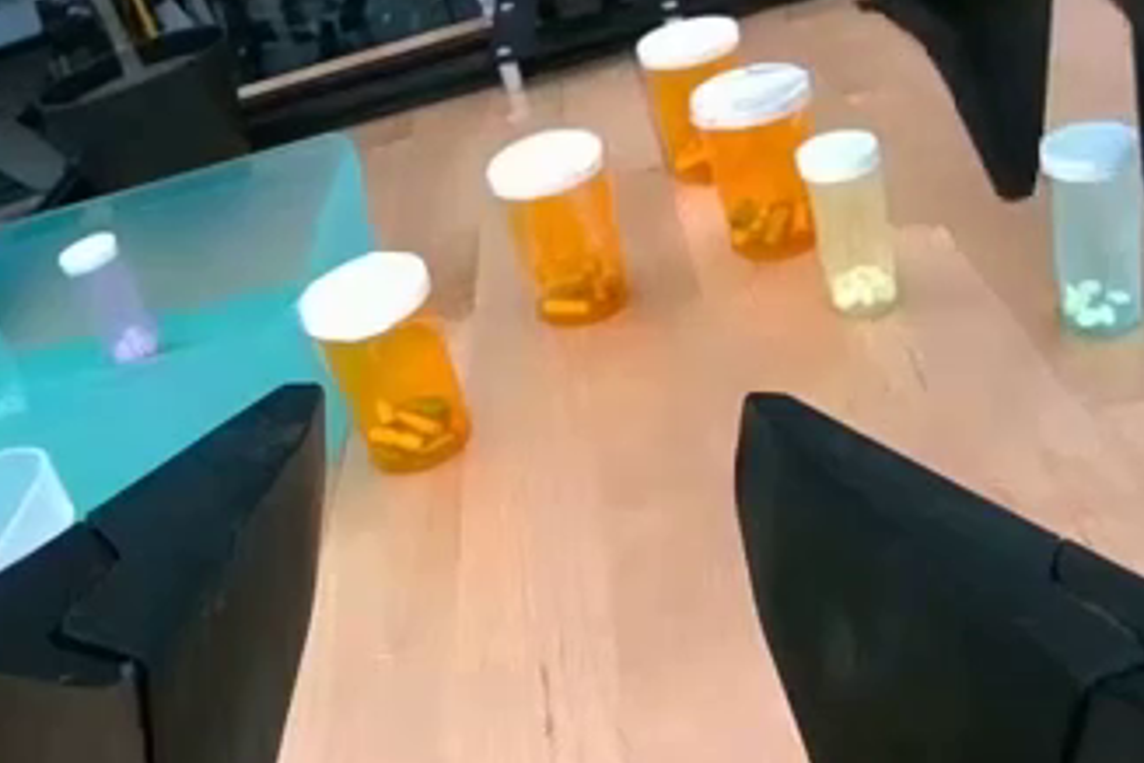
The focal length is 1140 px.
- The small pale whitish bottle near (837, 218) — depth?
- about 372 mm
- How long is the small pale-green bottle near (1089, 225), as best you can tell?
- about 64 mm
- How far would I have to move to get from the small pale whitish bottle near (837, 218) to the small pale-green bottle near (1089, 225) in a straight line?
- about 73 mm
